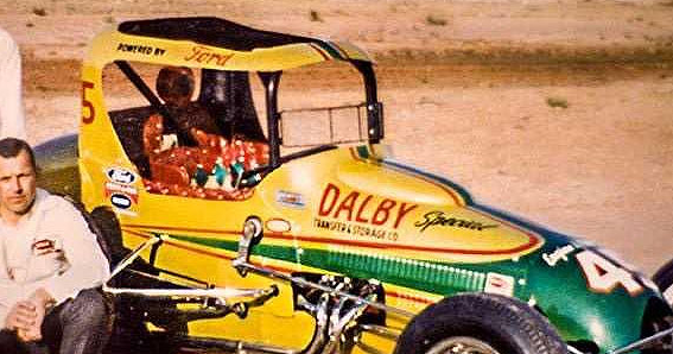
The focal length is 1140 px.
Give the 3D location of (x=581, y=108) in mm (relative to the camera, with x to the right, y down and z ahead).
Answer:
(3693, -1030, 17477)

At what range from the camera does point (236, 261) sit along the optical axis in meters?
6.62

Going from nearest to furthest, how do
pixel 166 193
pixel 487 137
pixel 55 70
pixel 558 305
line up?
pixel 558 305 < pixel 166 193 < pixel 487 137 < pixel 55 70

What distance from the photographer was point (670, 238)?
426 inches

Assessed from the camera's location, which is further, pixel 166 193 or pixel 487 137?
pixel 487 137

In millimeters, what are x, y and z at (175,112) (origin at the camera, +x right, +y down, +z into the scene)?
(-1090, -438, 7630)

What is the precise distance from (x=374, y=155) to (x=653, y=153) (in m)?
8.49

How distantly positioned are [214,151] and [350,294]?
5.59ft

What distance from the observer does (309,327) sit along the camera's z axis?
21.4 feet

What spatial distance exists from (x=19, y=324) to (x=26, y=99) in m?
10.5

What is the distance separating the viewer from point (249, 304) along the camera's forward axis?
6693 millimetres

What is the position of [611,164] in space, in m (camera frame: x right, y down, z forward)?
(3.33, -0.15, 13.99)

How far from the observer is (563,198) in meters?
12.2

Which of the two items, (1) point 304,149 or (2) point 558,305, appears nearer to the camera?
(2) point 558,305

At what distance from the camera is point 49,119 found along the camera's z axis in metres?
14.6

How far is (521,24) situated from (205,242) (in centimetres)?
2318

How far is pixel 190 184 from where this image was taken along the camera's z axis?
719 centimetres

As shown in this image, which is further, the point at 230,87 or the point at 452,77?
the point at 452,77

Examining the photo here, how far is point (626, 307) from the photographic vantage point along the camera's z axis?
596 centimetres

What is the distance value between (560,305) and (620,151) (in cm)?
913

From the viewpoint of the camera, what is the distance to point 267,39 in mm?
7073

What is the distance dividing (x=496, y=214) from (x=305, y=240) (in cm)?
111

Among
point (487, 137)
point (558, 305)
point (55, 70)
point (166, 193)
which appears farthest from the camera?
point (55, 70)
